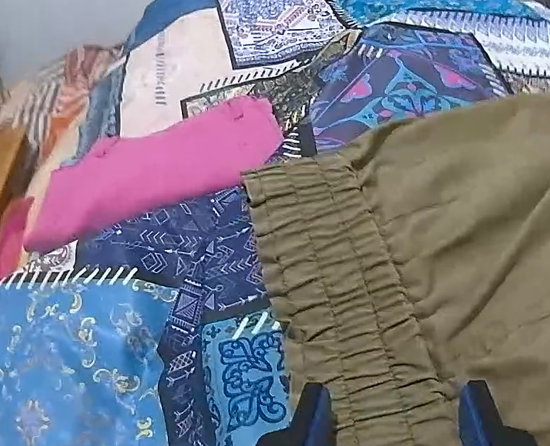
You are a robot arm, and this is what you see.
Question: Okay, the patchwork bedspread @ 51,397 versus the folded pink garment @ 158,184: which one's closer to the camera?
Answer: patchwork bedspread

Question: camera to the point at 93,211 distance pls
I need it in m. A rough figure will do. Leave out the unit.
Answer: 0.36

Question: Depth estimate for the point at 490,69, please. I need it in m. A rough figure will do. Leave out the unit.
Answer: 0.38

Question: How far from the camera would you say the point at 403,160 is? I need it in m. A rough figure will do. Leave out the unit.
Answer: 0.23

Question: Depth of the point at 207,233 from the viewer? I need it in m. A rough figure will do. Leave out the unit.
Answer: 0.30

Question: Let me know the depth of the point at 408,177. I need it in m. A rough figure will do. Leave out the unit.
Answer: 0.21

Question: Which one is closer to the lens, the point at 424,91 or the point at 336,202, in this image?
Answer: point at 336,202

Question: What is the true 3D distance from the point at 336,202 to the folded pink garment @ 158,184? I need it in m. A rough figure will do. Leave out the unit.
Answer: 0.21

